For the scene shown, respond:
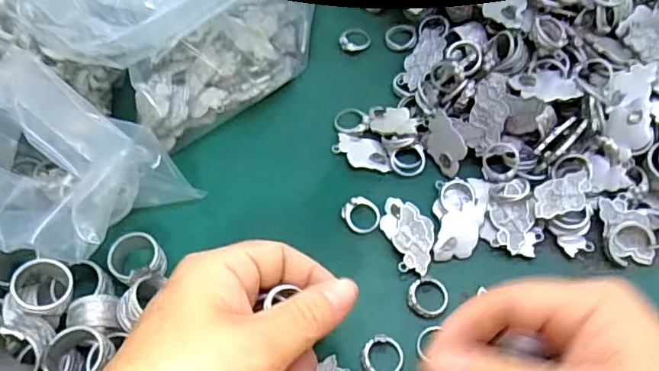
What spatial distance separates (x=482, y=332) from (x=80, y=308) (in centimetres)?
19.2

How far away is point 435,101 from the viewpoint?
0.34 m

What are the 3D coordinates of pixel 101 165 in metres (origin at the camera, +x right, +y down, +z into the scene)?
(-0.115, -0.010, 0.276)

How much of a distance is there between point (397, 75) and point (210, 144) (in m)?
0.13

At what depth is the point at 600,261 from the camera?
294mm

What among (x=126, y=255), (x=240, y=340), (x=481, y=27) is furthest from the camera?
(x=481, y=27)

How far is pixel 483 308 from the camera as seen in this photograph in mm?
214

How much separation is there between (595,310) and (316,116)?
210mm

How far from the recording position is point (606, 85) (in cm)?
31.7

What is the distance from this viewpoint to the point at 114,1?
10.22 inches

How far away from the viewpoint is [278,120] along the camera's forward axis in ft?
1.17

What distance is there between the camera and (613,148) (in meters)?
0.30

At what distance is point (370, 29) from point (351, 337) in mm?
216

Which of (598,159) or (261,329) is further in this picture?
(598,159)

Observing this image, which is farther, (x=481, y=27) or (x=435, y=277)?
(x=481, y=27)

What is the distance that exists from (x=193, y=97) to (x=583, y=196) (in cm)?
23.0

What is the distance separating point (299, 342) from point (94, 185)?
13.8 cm

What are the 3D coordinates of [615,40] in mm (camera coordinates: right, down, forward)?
(172, -87, 328)

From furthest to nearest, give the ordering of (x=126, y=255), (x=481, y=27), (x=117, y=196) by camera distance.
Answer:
(x=481, y=27)
(x=126, y=255)
(x=117, y=196)

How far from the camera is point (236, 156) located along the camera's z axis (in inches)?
13.60

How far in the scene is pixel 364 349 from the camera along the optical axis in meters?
0.27

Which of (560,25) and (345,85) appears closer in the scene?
(560,25)

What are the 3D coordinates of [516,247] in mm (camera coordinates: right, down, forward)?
(101, 33, 294)
